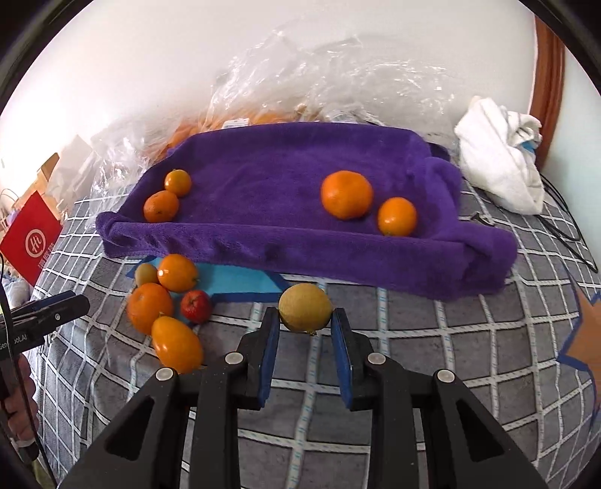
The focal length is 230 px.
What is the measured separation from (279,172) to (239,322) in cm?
17.7

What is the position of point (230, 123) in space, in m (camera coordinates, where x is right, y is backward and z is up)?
(-0.127, -0.329, 0.224)

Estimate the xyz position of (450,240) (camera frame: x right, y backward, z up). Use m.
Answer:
(0.097, -0.134, 0.011)

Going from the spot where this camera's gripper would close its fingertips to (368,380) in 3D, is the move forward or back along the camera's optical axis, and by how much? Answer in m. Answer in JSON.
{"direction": "back", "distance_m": 0.060}

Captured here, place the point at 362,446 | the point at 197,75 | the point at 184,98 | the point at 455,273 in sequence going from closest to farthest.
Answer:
the point at 362,446 → the point at 455,273 → the point at 197,75 → the point at 184,98

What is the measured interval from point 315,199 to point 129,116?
0.581 metres

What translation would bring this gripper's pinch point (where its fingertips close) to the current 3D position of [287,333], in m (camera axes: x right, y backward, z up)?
(-0.012, -0.012, -0.013)

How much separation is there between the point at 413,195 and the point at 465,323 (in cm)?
13.8

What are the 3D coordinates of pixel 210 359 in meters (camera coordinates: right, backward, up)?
(-0.063, -0.133, -0.068)

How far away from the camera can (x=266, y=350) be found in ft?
0.272

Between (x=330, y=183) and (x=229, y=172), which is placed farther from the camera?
(x=229, y=172)

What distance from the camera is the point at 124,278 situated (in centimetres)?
18.2

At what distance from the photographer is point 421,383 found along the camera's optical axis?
0.214ft

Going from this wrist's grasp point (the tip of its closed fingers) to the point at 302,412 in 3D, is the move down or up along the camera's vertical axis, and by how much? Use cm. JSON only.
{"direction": "down", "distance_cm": 5.2}

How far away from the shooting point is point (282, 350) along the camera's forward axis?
0.135m

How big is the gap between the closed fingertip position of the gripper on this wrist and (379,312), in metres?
0.051

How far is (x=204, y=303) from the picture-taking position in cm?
14.6

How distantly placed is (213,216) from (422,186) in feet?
0.685

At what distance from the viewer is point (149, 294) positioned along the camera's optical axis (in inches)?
5.44

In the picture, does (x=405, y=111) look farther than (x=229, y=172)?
Yes

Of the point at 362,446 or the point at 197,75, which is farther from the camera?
the point at 197,75

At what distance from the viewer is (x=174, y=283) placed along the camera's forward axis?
0.501ft

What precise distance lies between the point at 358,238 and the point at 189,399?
0.125 m

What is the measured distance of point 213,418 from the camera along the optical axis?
0.047 metres

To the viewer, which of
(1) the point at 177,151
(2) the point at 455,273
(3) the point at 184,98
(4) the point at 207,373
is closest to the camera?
(4) the point at 207,373

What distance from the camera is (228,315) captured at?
0.154 m

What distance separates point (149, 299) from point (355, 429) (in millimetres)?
157
